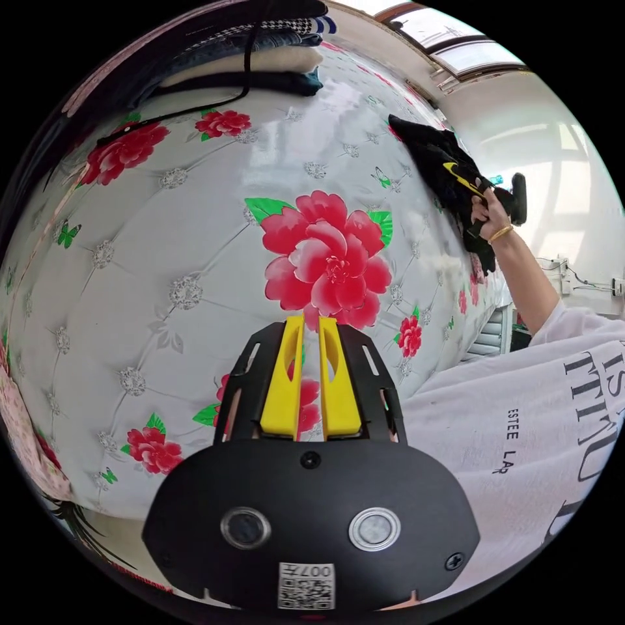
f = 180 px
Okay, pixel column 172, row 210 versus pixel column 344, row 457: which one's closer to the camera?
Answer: Pixel column 344, row 457
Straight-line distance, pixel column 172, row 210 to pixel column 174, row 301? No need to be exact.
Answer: 12 cm
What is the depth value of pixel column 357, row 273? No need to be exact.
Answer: 29 cm
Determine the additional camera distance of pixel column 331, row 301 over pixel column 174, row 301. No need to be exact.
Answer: 9 cm
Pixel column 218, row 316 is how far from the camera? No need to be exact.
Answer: 20 cm
